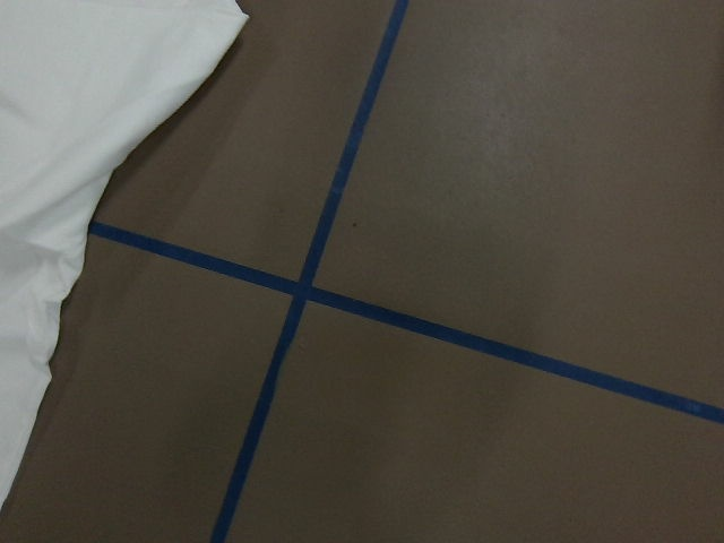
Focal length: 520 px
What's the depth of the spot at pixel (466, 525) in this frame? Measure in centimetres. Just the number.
34.6
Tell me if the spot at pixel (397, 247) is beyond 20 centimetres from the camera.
Yes.
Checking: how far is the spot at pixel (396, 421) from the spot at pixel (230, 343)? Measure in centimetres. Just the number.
12.7
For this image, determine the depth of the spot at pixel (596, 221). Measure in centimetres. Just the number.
37.6
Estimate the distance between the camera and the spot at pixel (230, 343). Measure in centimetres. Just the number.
36.7
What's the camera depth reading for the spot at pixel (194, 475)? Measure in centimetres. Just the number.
35.4
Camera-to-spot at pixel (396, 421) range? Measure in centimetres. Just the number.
35.7
